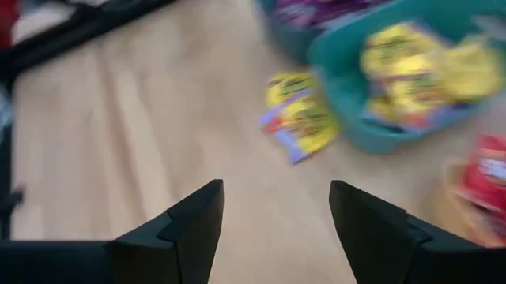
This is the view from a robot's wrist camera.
Should you shift left or right to be lined up with the yellow candy? Answer in a sentence.
With respect to the fingers, the yellow candy is located on the right.
What is the forward (approach-axis) distance from the jaw tips to the yellow candy in centimeters? Answer in a sentence.
Ignoring sideways offset, the yellow candy is ahead of the fingertips along the approach axis by 22.2 centimeters.
